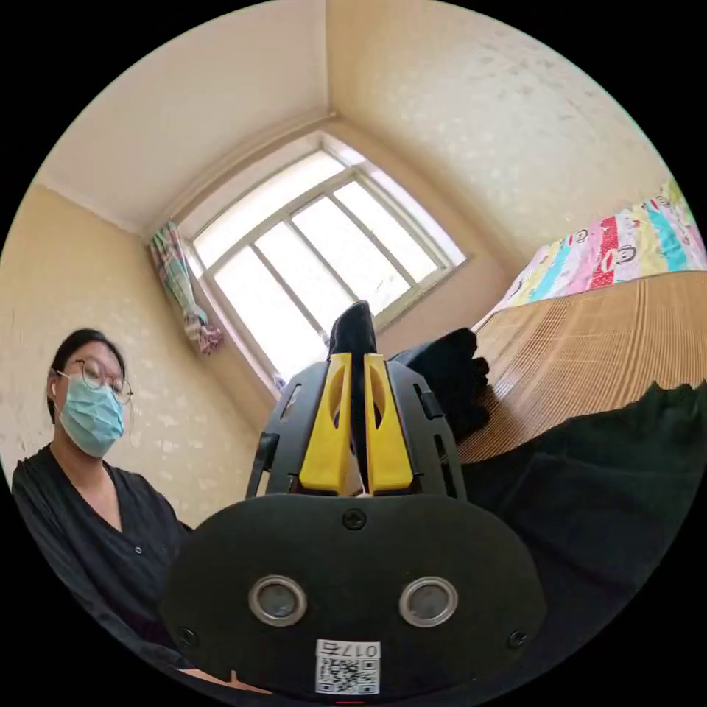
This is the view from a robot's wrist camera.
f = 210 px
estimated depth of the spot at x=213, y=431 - 4 ft
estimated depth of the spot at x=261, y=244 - 6 ft
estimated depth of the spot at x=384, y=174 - 5 ft
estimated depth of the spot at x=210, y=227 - 6 ft
